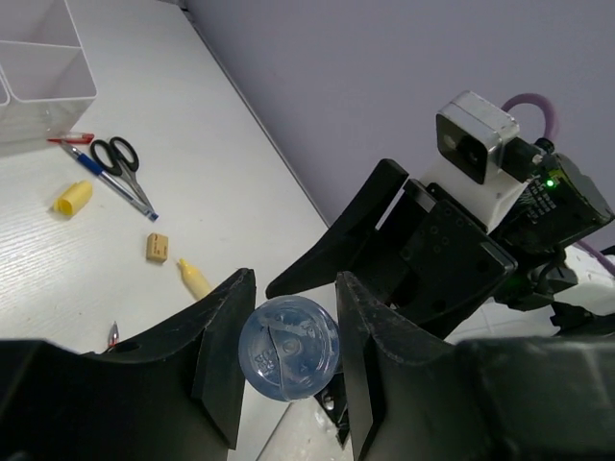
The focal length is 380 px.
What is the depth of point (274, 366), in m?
0.122
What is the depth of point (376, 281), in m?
0.259
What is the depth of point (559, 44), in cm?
59.7
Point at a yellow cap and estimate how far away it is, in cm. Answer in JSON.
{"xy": [78, 194], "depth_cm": 40.3}
